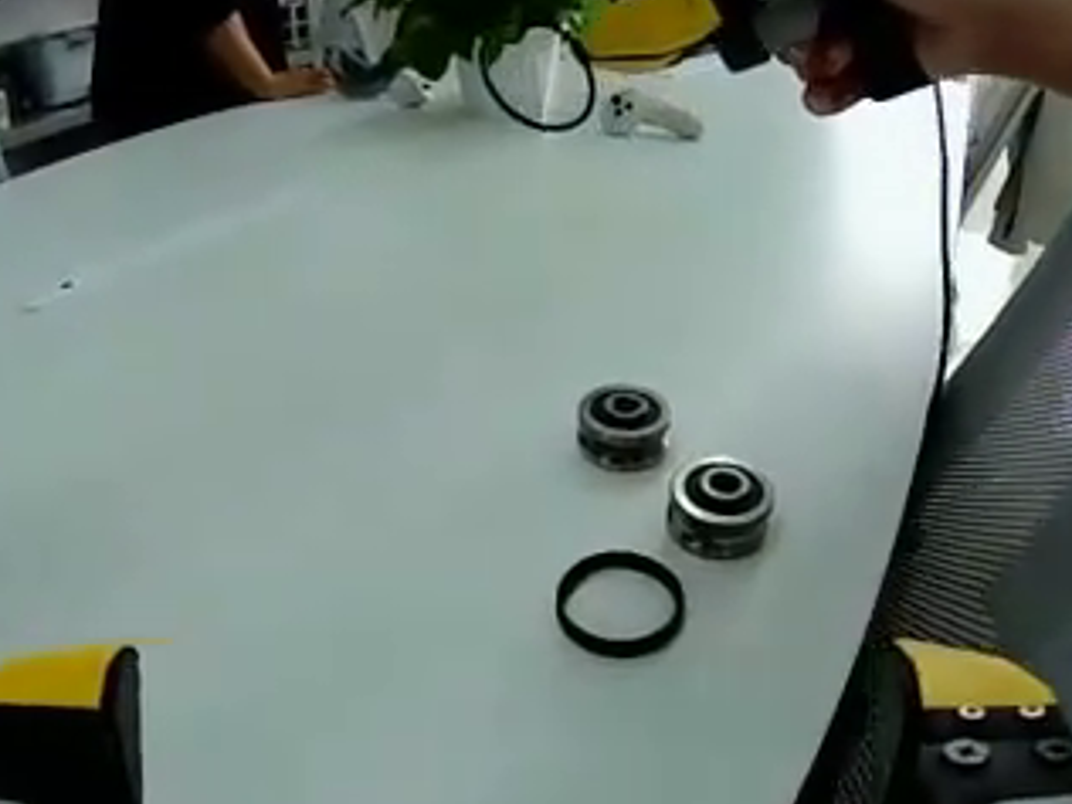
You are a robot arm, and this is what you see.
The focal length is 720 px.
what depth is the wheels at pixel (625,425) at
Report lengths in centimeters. 30.6 cm
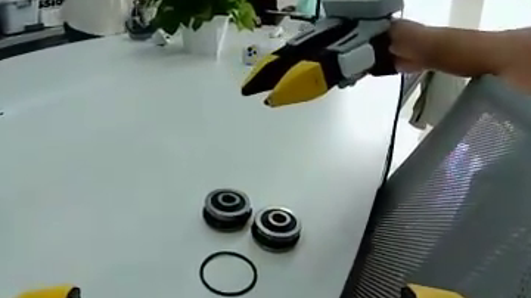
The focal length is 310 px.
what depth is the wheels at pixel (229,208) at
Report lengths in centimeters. 26.9 cm
